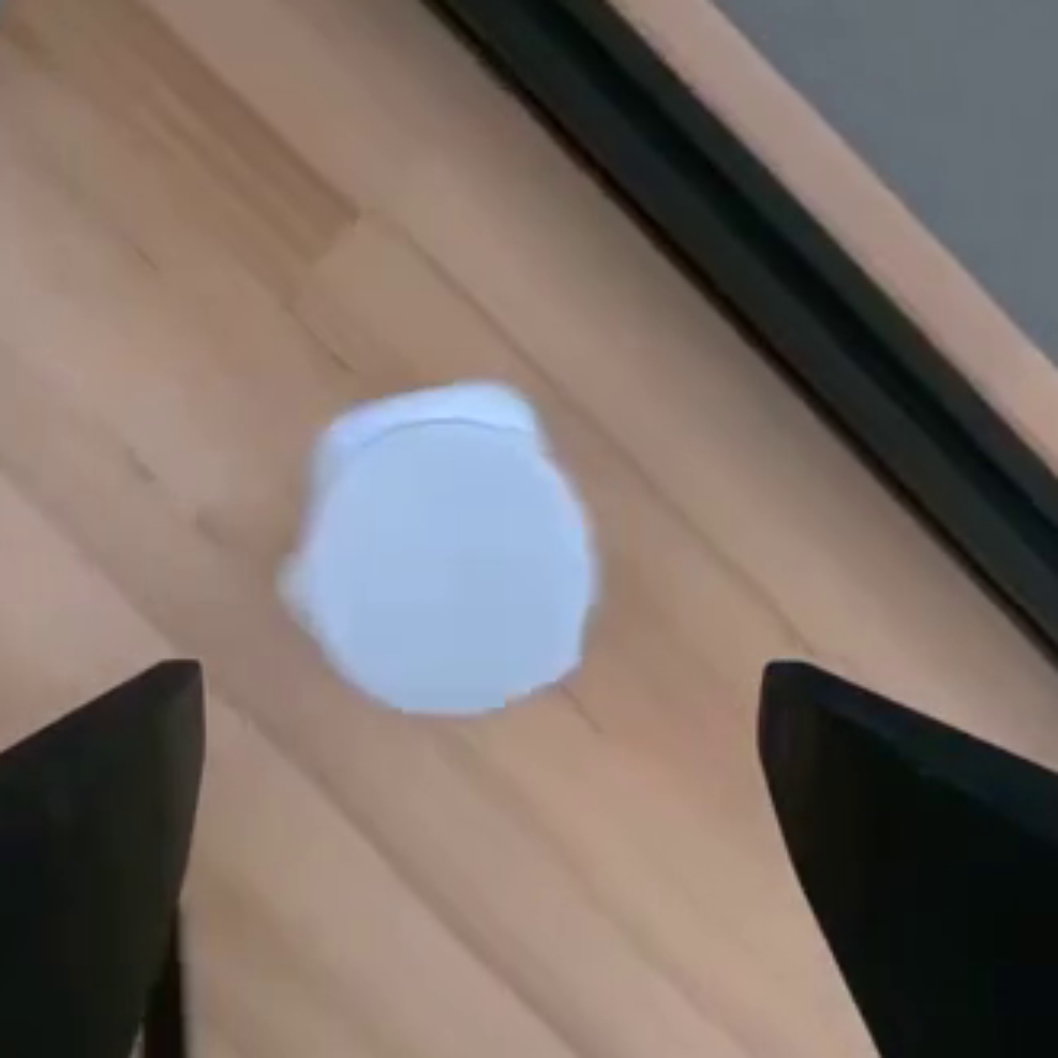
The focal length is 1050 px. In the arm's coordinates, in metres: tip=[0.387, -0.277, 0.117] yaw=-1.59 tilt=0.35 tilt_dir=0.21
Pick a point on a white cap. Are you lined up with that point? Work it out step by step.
White cap: pixel (442, 574)
Spot straight below the gripper: (492, 655)
Gap right in the image ≈ -0.007 m
Gap up in the image ≈ 0.011 m
Image right, in the arm's axes = (cos(yaw), sin(yaw)) = (cos(-1.59), sin(-1.59)) = (-0.019, -1.000)
Image up, in the arm's axes = (-sin(yaw), cos(yaw)) = (1.000, -0.019)
Move = gap right · image right + gap up · image up = -0.007 · (-0.019, -1.000) + 0.011 · (1.000, -0.019) = (0.011, 0.007) m
New position = tip + move = (0.387, -0.277) + (0.011, 0.007) = (0.398, -0.270) m
Distance to move = √(0.011² + 0.007²) = 0.013 m
Lined up (within 0.02 m)? 0.013 < 0.02, so yes
